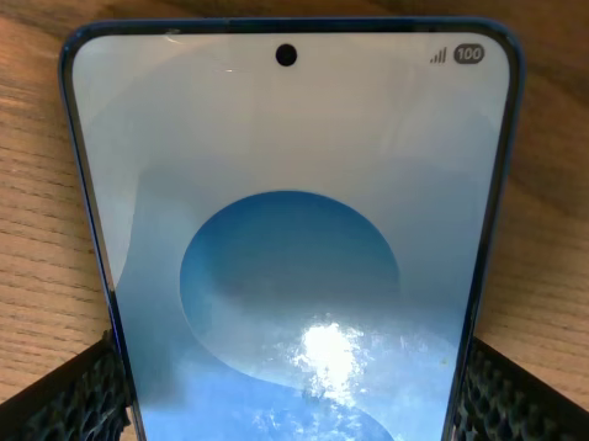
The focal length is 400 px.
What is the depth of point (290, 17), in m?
0.068
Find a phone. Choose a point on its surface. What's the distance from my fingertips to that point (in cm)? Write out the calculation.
Where the fingertips would meet: pixel (290, 361), depth ~ 9.5 cm
Phone: pixel (292, 141), depth ~ 6.8 cm
Ahead = object depth - fingertip depth = 6.8 - 9.5 = -2.7 cm
Right of the fingertips ~ 0.1 cm
Down from the fingertips ~ -4.7 cm
Total distance = sqrt(ahead**2 + right**2 + down**2) = sqrt((-2.7)**2 + 0.1**2 + (-4.7)**2) = 5.4 cm
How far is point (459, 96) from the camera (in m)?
0.065
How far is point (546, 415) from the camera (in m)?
0.066
